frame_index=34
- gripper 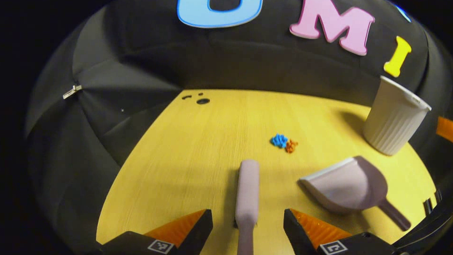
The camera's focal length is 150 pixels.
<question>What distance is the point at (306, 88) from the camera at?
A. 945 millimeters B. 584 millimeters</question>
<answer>B. 584 millimeters</answer>
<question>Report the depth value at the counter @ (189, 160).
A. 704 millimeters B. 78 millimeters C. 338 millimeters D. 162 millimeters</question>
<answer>C. 338 millimeters</answer>
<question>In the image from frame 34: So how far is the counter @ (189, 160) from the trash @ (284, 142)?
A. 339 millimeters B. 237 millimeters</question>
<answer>B. 237 millimeters</answer>
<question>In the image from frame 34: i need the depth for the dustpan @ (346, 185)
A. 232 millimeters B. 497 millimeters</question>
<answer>A. 232 millimeters</answer>
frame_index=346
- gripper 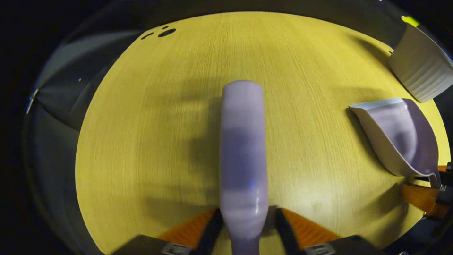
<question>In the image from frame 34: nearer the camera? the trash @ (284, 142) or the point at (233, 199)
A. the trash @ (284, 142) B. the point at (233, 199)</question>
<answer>B. the point at (233, 199)</answer>
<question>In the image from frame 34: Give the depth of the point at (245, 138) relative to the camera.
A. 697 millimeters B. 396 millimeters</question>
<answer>B. 396 millimeters</answer>
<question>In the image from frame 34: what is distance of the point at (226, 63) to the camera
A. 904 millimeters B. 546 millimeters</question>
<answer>B. 546 millimeters</answer>
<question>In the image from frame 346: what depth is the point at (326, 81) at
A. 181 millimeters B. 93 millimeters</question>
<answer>A. 181 millimeters</answer>
